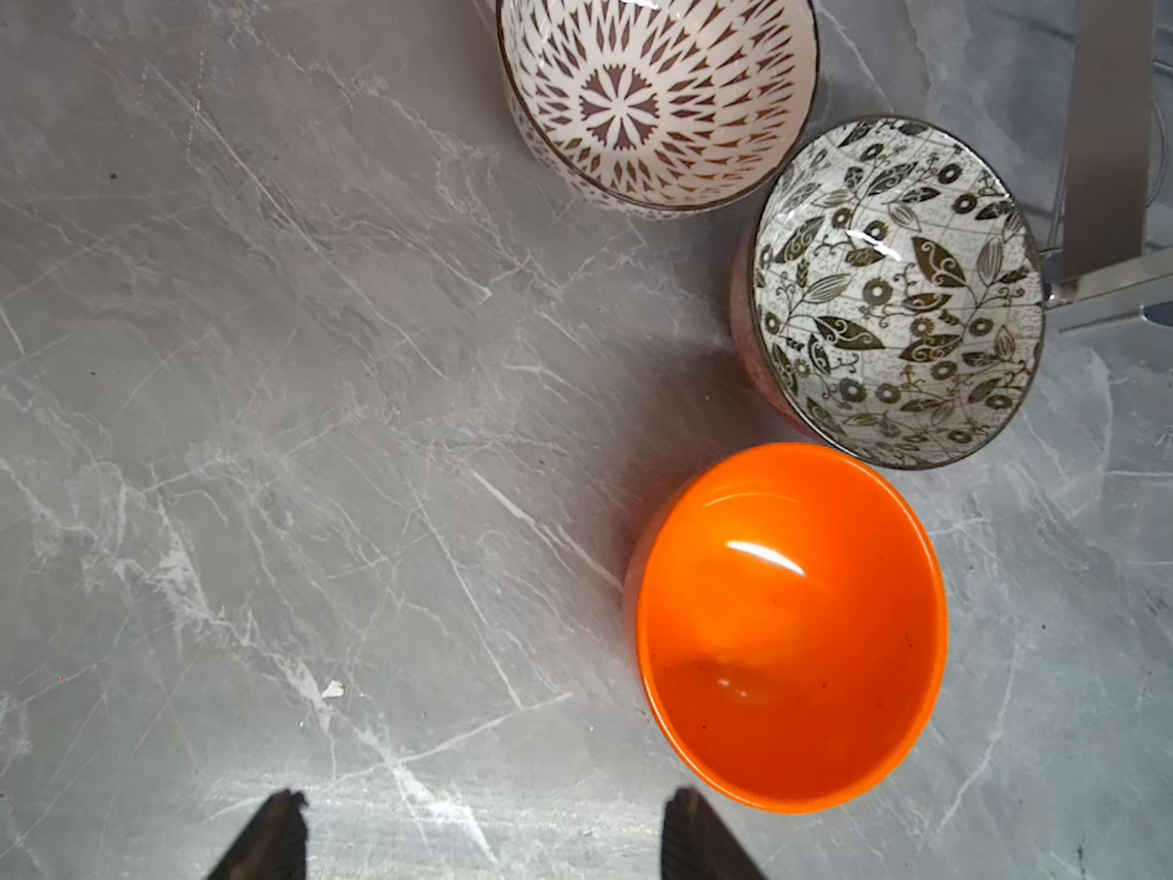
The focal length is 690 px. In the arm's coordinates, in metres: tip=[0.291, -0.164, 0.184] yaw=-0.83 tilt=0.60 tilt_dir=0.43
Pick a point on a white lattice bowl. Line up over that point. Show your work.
White lattice bowl: at (658, 37)
Spot straight below the gripper: (397, 628)
Error right in the image ≈ 0.099 m
Error up in the image ≈ 0.215 m
Image right, in the arm's axes = (cos(yaw), sin(yaw)) = (cos(-0.83), sin(-0.83)) = (0.675, -0.738)
Image up, in the arm's axes = (-sin(yaw), cos(yaw)) = (0.738, 0.675)
Move = error right * image right + error up * image up = 0.099 * (0.675, -0.738) + 0.215 * (0.738, 0.675) = (0.225, 0.072) m
New position = tip + move = (0.291, -0.164) + (0.225, 0.072) = (0.516, -0.092) m
Length of the move = sqrt(0.225^2 + 0.072^2) = 0.236 m
Lined up before the move (within 0.02 m)? 0.236 >= 0.02, so no
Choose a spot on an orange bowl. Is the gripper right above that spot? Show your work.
Orange bowl: at (782, 579)
Spot straight below the gripper: (397, 628)
Error right in the image ≈ 0.142 m
Error up in the image ≈ 0.016 m
Image right, in the arm's axes = (cos(yaw), sin(yaw)) = (cos(-0.83), sin(-0.83)) = (0.675, -0.738)
Image up, in the arm's axes = (-sin(yaw), cos(yaw)) = (0.738, 0.675)
Move = error right * image right + error up * image up = 0.142 * (0.675, -0.738) + 0.016 * (0.738, 0.675) = (0.108, -0.094) m
New position = tip + move = (0.291, -0.164) + (0.108, -0.094) = (0.399, -0.258) m
Length of the move = sqrt(0.108^2 + (-0.094)^2) = 0.143 m
Lined up (within 0.02 m)? 0.143 >= 0.02, so no
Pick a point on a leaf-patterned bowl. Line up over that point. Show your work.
Leaf-patterned bowl: at (885, 273)
Spot straight below the gripper: (397, 628)
Error right in the image ≈ 0.197 m
Error up in the image ≈ 0.131 m
Image right, in the arm's axes = (cos(yaw), sin(yaw)) = (cos(-0.83), sin(-0.83)) = (0.675, -0.738)
Image up, in the arm's axes = (-sin(yaw), cos(yaw)) = (0.738, 0.675)
Move = error right * image right + error up * image up = 0.197 * (0.675, -0.738) + 0.131 * (0.738, 0.675) = (0.230, -0.057) m
New position = tip + move = (0.291, -0.164) + (0.230, -0.057) = (0.521, -0.221) m
Length of the move = sqrt(0.230^2 + (-0.057)^2) = 0.237 m
Lined up before the move (within 0.02 m)? 0.237 >= 0.02, so no
